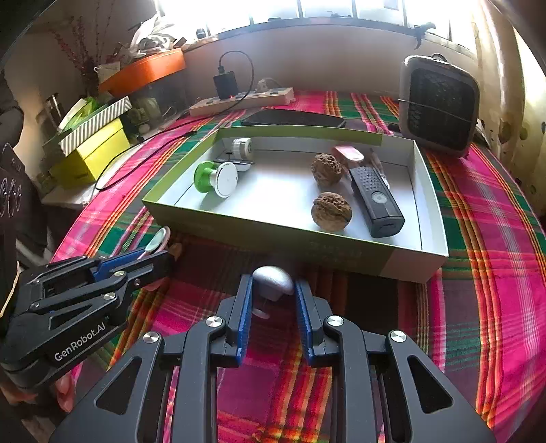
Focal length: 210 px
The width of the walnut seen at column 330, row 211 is 2.9 cm.
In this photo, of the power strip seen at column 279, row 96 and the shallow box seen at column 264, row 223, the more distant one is the power strip.
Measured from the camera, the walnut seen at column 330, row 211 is 14.4 cm away.
